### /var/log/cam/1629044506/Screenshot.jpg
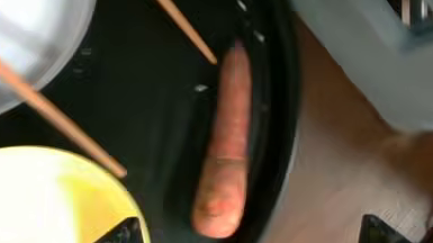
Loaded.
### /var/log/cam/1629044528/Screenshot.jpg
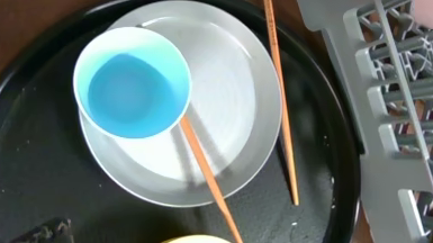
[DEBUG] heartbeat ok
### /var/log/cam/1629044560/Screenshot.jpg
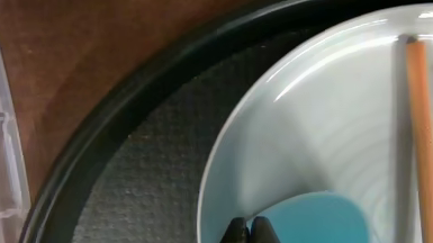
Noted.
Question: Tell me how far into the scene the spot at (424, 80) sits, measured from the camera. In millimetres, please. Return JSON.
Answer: {"answer_mm": 147}

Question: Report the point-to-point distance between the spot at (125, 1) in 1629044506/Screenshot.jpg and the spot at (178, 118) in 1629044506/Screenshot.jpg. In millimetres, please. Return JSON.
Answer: {"answer_mm": 84}

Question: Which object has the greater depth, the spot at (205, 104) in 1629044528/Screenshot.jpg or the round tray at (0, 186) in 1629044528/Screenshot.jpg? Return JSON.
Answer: {"answer": "spot at (205, 104) in 1629044528/Screenshot.jpg"}

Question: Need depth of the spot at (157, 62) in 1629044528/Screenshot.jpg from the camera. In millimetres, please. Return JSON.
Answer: {"answer_mm": 293}

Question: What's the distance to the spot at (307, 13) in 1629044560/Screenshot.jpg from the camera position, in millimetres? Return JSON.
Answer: {"answer_mm": 145}

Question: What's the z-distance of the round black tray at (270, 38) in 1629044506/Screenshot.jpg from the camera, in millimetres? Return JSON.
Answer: {"answer_mm": 252}

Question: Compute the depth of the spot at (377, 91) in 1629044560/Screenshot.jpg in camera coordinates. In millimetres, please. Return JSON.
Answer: {"answer_mm": 154}

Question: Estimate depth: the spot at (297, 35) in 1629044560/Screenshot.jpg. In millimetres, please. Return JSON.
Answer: {"answer_mm": 157}

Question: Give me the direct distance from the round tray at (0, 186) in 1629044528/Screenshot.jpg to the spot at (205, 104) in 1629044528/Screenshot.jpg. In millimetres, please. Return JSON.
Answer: {"answer_mm": 179}

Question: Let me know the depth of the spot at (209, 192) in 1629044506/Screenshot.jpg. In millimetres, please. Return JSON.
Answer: {"answer_mm": 222}

